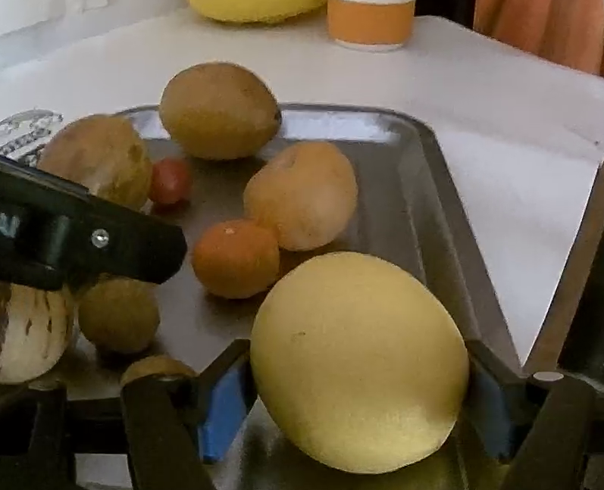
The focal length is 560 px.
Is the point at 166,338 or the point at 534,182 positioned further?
the point at 534,182

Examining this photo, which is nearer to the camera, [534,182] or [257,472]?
[257,472]

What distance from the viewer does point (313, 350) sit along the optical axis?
0.378 ft

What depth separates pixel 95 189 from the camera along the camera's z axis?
223 millimetres

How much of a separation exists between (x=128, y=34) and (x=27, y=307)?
1.435 ft

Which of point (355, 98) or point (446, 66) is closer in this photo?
point (355, 98)

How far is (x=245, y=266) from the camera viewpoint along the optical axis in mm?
206

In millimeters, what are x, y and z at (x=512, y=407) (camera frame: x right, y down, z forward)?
(37, 30, 94)

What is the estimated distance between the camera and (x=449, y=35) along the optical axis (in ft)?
1.74

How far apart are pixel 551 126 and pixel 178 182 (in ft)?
0.84

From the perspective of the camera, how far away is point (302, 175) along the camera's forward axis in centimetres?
22.3

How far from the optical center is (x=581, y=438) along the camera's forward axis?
7.0 centimetres

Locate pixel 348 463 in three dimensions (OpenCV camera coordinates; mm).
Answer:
(10, 48, 119)

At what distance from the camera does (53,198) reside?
0.337ft

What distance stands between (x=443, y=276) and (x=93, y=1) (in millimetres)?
476

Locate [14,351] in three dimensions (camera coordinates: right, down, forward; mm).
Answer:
(-90, 34, 158)

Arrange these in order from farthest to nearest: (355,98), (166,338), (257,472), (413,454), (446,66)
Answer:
(446,66) > (355,98) > (166,338) > (257,472) > (413,454)

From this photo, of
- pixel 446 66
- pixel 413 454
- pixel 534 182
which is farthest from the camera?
pixel 446 66

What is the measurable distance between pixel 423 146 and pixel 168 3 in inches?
16.97

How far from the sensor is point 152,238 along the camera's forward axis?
0.13 meters

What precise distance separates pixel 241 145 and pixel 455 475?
0.657ft

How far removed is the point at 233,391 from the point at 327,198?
118mm

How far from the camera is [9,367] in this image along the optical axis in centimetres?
16.0
